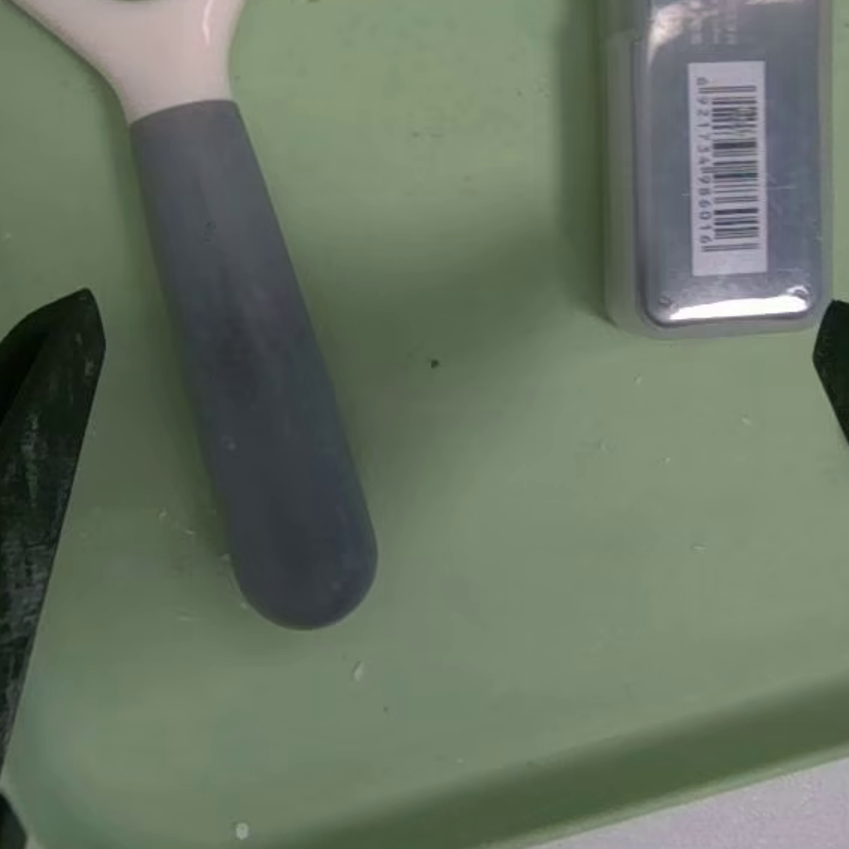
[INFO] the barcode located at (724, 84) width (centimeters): 1.3
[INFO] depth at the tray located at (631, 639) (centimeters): 18.0
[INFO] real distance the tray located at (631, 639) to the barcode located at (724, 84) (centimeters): 10.0
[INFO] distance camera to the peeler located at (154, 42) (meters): 0.148
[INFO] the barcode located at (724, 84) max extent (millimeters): 34
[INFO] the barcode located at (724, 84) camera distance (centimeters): 15.4
